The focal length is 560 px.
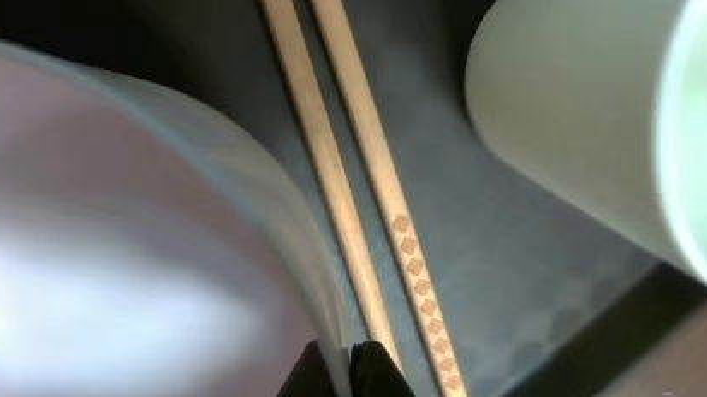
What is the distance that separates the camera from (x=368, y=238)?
0.160 m

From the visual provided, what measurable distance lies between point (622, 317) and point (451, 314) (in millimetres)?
67

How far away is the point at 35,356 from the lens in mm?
131

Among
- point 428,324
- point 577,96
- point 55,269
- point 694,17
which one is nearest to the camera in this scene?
point 694,17

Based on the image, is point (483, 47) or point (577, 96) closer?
point (577, 96)

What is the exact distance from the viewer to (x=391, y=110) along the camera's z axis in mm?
153

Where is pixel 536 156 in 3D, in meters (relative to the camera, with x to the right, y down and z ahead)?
(0.040, -0.009, 0.123)

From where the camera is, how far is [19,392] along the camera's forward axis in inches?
5.10

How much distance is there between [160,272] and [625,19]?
109 millimetres

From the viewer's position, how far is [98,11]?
0.126 m

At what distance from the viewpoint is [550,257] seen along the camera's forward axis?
18.1 centimetres

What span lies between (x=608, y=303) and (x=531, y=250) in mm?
39

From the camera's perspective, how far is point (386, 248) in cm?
16.2

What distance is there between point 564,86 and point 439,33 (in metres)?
0.057

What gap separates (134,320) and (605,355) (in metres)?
0.156

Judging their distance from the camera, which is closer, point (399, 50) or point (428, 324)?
point (399, 50)

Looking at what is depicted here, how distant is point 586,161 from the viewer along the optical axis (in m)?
0.100

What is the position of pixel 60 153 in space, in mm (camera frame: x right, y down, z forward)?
(-63, -10, 117)

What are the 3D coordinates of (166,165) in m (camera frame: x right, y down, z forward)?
(-0.040, -0.007, 0.119)

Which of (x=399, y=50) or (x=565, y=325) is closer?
(x=399, y=50)

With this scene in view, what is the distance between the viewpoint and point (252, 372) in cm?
13.0

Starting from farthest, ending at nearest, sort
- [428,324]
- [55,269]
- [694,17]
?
1. [428,324]
2. [55,269]
3. [694,17]

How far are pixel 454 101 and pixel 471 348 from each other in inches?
3.10
